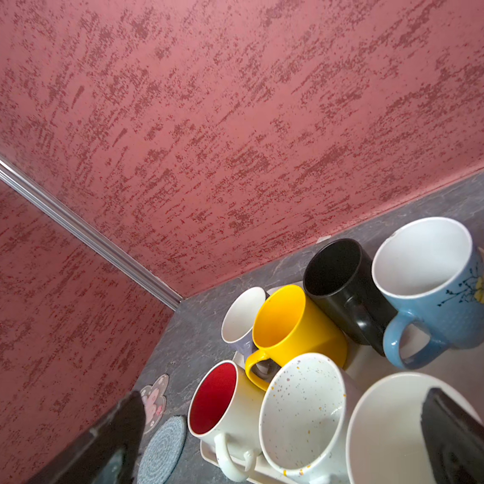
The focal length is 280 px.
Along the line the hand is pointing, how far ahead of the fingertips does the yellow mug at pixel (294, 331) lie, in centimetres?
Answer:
Looks like 16 cm.
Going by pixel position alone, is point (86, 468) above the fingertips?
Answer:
No.
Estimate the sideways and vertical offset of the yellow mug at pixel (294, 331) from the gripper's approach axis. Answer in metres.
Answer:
The gripper should go 0.02 m right and 0.12 m down.
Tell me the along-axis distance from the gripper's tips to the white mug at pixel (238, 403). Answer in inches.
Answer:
Around 6 in to go.
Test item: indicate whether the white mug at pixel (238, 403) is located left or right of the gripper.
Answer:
Should be left.
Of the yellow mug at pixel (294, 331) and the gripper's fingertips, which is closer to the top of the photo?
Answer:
The yellow mug at pixel (294, 331) is closer to the top edge than the gripper's fingertips.
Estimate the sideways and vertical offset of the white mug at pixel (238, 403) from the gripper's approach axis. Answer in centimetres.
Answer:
Aligning the claw with the white mug at pixel (238, 403) in the tool frame takes 4 cm left and 20 cm down.
